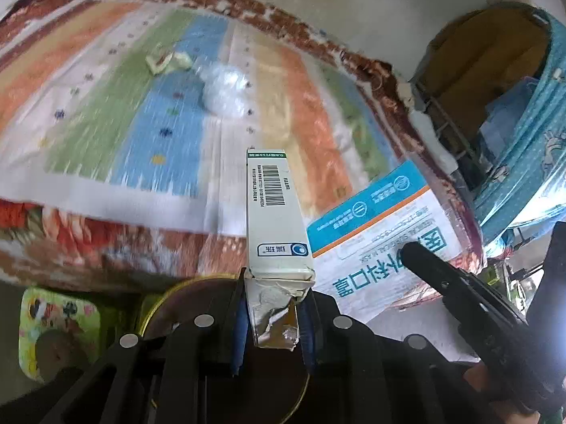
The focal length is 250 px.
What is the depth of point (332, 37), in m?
1.01
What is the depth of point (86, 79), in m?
0.30
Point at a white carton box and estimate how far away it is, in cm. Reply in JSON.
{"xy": [280, 274], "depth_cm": 8.4}
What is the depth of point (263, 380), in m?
0.36
